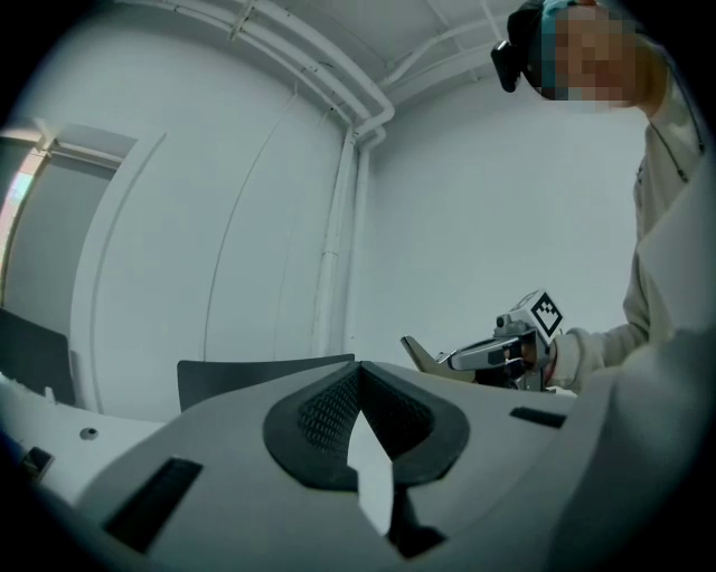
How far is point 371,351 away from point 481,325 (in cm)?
67.0

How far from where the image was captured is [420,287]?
0.994 meters

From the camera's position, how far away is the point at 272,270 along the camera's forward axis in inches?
29.26

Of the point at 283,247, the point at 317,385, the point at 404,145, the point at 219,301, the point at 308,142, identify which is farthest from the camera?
the point at 404,145

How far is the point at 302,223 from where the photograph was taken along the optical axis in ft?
2.901

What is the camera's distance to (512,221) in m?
0.765

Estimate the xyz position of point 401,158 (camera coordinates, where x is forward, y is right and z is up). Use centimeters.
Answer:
(132.4, 38.4, 116.7)

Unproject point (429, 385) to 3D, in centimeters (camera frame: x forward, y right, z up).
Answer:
(6.6, 3.1, -4.6)

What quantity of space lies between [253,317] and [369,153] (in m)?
1.630

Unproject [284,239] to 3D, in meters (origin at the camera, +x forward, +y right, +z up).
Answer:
(0.798, -0.377, 0.226)

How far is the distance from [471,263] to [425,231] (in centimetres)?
35.9

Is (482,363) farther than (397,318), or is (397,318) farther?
(397,318)

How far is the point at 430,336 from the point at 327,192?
1.107 metres

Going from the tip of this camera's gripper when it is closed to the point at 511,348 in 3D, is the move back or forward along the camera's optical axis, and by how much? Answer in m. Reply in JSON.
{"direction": "forward", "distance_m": 0.073}

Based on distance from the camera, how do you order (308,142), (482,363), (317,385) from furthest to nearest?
(308,142) > (482,363) > (317,385)

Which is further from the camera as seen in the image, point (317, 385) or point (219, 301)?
point (219, 301)

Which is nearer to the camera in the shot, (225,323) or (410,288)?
(225,323)

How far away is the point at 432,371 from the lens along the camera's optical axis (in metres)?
0.219

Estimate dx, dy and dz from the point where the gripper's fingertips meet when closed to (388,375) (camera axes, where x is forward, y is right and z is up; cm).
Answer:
(-2.9, 0.7, 0.5)

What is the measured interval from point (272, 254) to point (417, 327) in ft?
2.882

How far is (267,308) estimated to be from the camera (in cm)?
71.4

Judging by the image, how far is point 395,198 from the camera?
1.247 metres

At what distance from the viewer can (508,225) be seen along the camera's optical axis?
778mm

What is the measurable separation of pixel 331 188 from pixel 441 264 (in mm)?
878

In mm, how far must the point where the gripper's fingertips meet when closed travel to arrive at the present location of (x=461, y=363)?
184

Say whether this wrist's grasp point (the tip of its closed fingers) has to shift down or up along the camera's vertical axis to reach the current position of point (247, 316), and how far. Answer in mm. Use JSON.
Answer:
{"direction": "down", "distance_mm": 87}

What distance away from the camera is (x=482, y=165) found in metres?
0.912
